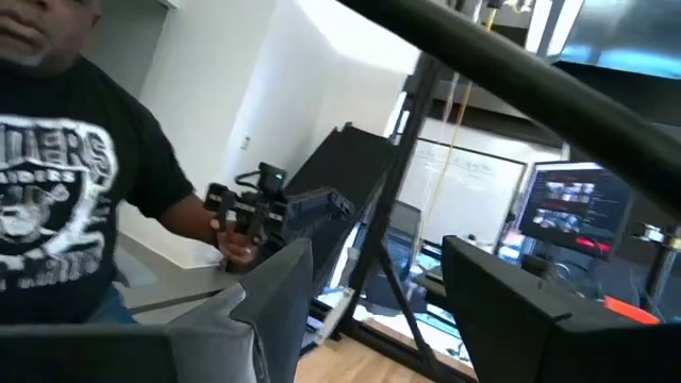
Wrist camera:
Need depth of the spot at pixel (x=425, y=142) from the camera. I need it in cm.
300.4cm

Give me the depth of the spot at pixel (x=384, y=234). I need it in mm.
821mm

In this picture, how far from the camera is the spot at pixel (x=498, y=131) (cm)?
282.3cm

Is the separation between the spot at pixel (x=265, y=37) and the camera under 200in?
Yes

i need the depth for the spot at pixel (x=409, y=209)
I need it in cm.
271.4cm

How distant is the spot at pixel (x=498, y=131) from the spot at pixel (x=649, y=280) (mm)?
1772mm

